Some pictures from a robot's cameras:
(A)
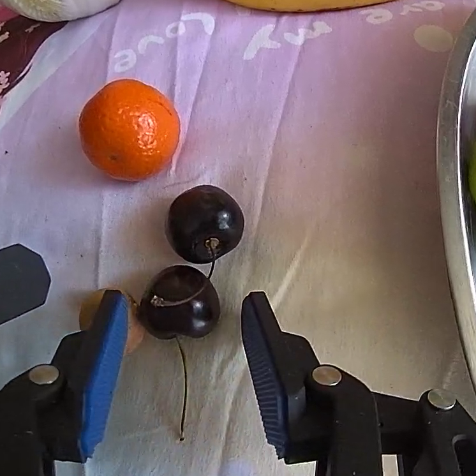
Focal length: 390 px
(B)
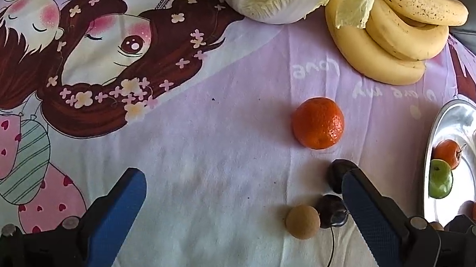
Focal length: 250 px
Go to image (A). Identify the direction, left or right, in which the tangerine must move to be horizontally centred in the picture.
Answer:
right
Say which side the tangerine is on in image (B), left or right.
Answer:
right
